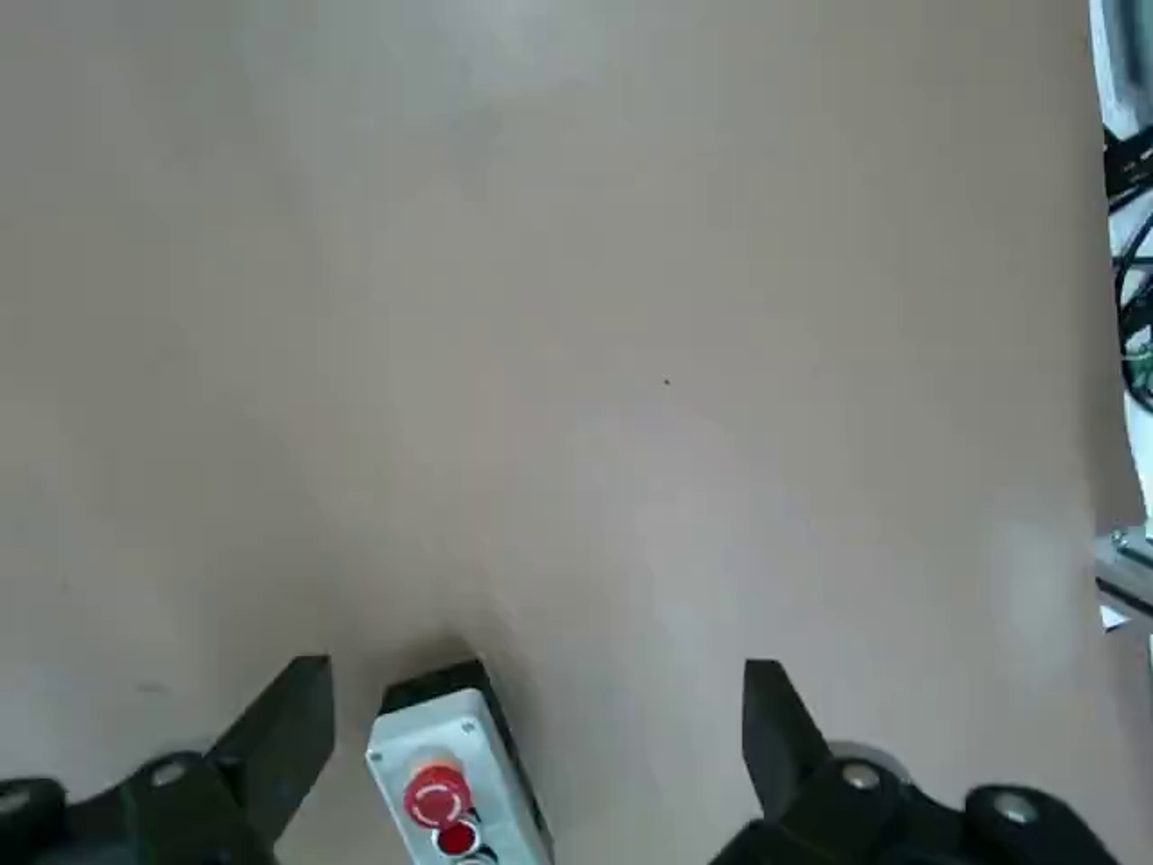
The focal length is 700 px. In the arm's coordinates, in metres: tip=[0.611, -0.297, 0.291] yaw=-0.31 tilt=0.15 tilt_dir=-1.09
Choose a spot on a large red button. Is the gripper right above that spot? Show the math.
Large red button: pixel (438, 797)
Going straight down, the gripper lands at: (524, 417)
Error right in the picture ≈ -0.056 m
Error up in the picture ≈ -0.208 m
Picture right, in the arm's axes = (cos(yaw), sin(yaw)) = (cos(-0.31), sin(-0.31)) = (0.952, -0.305)
Picture up, in the arm's axes = (-sin(yaw), cos(yaw)) = (0.305, 0.952)
Move = error right · picture right + error up · picture up = -0.056 · (0.952, -0.305) + (-0.208) · (0.305, 0.952) = (-0.117, -0.181) m
Target = tip + move = (0.611, -0.297) + (-0.117, -0.181) = (0.494, -0.478) m
Distance to move = √((-0.117)² + (-0.181)²) = 0.216 m
Lined up (within 0.02 m)? 0.216 ≥ 0.02, so no
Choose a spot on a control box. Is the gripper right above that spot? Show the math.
Control box: pixel (442, 755)
Going straight down, the gripper lands at: (524, 417)
Error right in the picture ≈ -0.054 m
Error up in the picture ≈ -0.191 m
Picture right, in the arm's axes = (cos(yaw), sin(yaw)) = (cos(-0.31), sin(-0.31)) = (0.952, -0.305)
Picture up, in the arm's axes = (-sin(yaw), cos(yaw)) = (0.305, 0.952)
Move = error right · picture right + error up · picture up = -0.054 · (0.952, -0.305) + (-0.191) · (0.305, 0.952) = (-0.110, -0.165) m
Target = tip + move = (0.611, -0.297) + (-0.110, -0.165) = (0.501, -0.462) m
Distance to move = √((-0.110)² + (-0.165)²) = 0.198 m
Lined up (within 0.02 m)? 0.198 ≥ 0.02, so no
